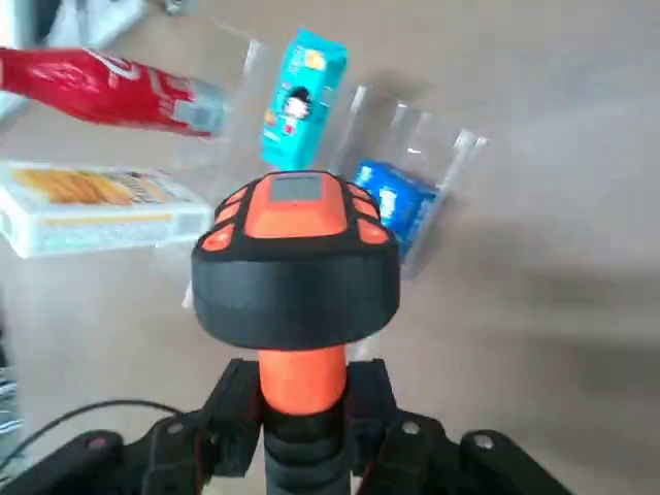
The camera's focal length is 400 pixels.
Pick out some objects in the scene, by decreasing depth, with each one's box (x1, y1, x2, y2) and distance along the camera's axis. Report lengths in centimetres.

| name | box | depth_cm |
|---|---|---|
| clear plastic container | [175, 19, 279, 202] | 55.1 |
| clear plastic container | [322, 87, 487, 278] | 44.2 |
| blue package | [355, 160, 439, 256] | 34.6 |
| blue package | [262, 29, 348, 170] | 33.3 |
| white food box | [0, 162, 213, 258] | 28.5 |
| red bottle | [0, 48, 225, 136] | 28.0 |

